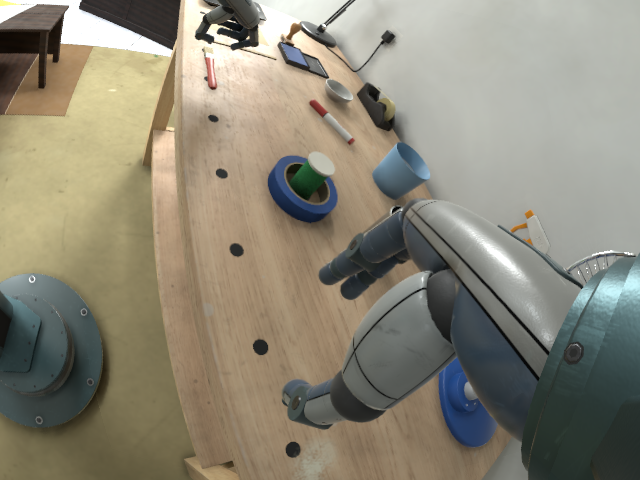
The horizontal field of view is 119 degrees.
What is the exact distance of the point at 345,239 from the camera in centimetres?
48.8

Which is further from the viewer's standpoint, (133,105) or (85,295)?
(133,105)

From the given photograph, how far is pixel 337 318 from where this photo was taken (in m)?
0.399

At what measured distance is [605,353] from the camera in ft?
0.095

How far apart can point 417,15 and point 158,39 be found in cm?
203.0

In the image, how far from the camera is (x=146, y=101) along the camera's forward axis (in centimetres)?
150.3

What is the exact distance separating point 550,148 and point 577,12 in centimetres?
37.0

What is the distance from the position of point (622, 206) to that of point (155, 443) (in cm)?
144.9

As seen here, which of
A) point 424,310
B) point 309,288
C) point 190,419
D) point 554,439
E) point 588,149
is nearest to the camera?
point 554,439

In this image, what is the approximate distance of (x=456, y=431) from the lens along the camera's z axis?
393mm

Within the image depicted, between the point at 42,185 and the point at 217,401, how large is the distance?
4.407ft

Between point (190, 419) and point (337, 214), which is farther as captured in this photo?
point (190, 419)

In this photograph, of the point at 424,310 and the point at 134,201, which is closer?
the point at 424,310

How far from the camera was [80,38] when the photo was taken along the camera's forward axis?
1390mm

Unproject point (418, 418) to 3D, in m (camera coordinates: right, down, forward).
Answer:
(0.144, 0.262, 0.384)

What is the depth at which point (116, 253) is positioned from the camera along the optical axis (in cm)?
105.1

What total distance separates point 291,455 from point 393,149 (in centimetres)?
55.1

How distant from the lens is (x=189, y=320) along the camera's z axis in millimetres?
880

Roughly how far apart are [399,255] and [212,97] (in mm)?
468

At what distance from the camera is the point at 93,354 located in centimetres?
79.2

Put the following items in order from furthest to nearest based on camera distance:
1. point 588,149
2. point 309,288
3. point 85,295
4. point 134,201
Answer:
point 134,201 → point 85,295 → point 588,149 → point 309,288

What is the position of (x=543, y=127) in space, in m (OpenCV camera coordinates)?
(0.496, -0.250, 0.527)

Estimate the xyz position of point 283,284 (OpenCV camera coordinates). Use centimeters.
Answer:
(-4.5, 5.5, 37.9)
